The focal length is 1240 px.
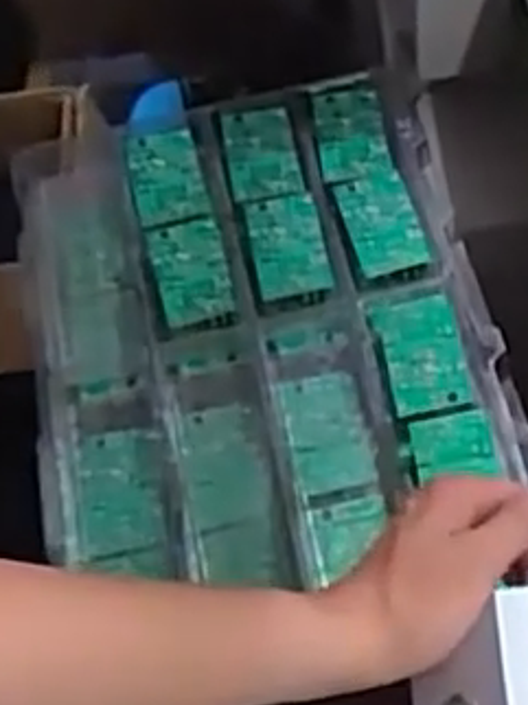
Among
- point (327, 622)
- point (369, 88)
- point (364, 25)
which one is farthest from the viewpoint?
point (364, 25)

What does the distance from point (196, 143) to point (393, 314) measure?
249mm

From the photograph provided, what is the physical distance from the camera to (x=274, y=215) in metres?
1.047

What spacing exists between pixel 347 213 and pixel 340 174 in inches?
1.34

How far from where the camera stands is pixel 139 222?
1.074m

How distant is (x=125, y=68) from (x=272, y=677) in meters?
1.536

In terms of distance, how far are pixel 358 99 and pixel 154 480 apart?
38.3cm

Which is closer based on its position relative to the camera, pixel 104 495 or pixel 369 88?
pixel 104 495

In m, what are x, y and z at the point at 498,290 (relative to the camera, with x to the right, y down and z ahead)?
(0.216, -0.057, 1.133)

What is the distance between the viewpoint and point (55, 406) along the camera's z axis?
39.77 inches

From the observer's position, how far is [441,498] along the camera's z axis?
0.597 m

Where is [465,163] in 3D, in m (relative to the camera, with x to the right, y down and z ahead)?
(0.209, -0.197, 1.270)

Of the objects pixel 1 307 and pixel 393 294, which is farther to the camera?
pixel 1 307

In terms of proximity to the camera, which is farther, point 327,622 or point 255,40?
point 255,40

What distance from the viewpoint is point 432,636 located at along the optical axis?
0.565 metres

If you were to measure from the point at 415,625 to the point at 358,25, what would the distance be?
4.257ft

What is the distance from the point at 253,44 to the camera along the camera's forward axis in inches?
70.47

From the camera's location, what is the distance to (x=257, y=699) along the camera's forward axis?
1.798 ft

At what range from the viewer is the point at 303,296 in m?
1.016

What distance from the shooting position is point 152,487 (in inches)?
39.06

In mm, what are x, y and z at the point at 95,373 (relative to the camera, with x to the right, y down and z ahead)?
(-134, 15, 1023)

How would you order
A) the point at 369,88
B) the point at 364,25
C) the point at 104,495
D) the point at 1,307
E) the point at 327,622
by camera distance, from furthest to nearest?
the point at 364,25
the point at 1,307
the point at 369,88
the point at 104,495
the point at 327,622

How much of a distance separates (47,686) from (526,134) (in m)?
0.869
